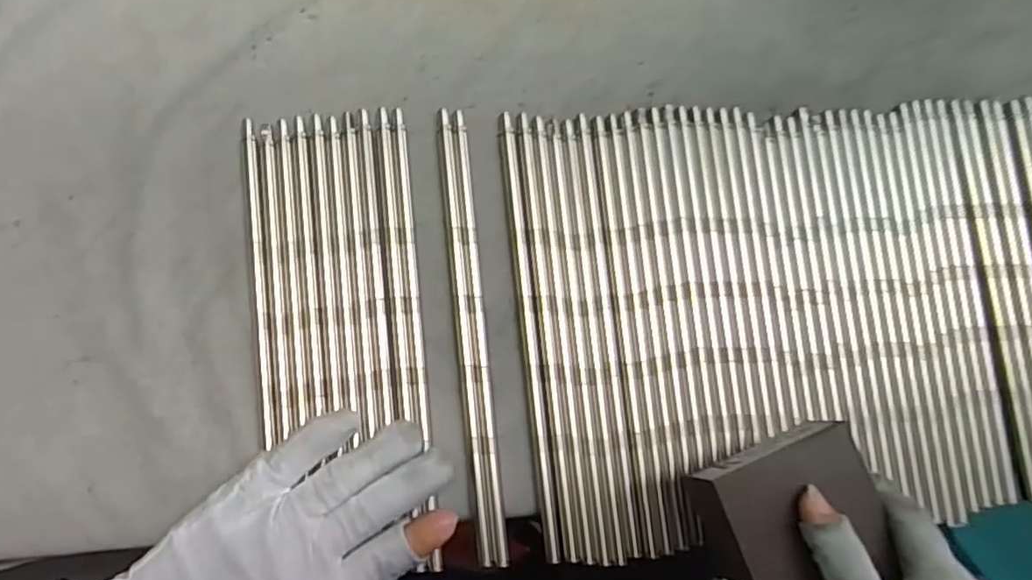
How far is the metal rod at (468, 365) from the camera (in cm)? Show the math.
Opposite edges: (451, 111), (491, 567)
True size ≈ 22.5 cm
Size in the image = √((491 - 451)² + (567 - 111)²) = 458 px
Focal length ≈ 630 px
Distance from the camera = focal length × true size / size in the image = 630 × 22.5 / 458 = 30.9 cm
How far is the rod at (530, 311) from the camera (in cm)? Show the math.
Opposite edges: (505, 112), (555, 563)
True size ≈ 22.7 cm
Size in the image = √((555 - 505)² + (563 - 112)²) = 454 px
Distance from the camera = focal length × true size / size in the image = 630 × 22.7 / 454 = 31.5 cm
